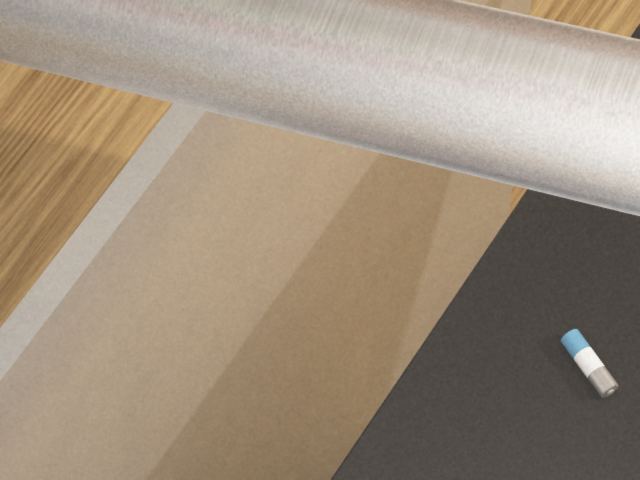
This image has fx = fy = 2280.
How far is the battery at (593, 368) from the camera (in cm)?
158.1
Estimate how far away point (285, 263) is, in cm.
170.7
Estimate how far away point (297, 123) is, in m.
0.998
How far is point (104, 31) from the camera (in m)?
1.010
